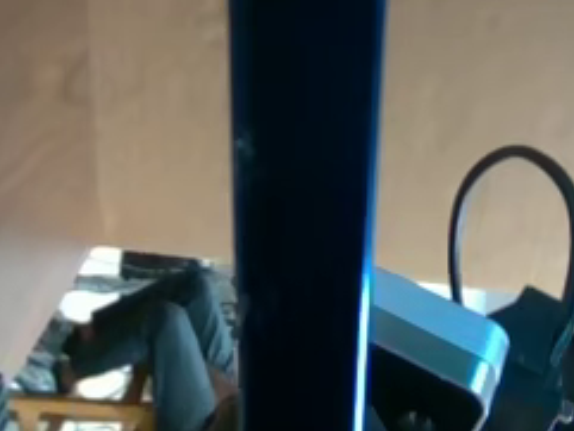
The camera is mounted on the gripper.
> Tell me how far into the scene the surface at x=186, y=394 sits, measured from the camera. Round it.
Approx. 1.99 m
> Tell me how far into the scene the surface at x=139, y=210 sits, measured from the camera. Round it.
Approx. 1.05 m
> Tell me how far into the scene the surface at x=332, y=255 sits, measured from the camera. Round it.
Approx. 0.06 m
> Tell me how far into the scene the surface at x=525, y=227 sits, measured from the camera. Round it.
Approx. 0.97 m
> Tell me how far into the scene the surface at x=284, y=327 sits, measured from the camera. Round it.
Approx. 0.06 m
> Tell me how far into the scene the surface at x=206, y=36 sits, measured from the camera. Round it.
Approx. 0.91 m
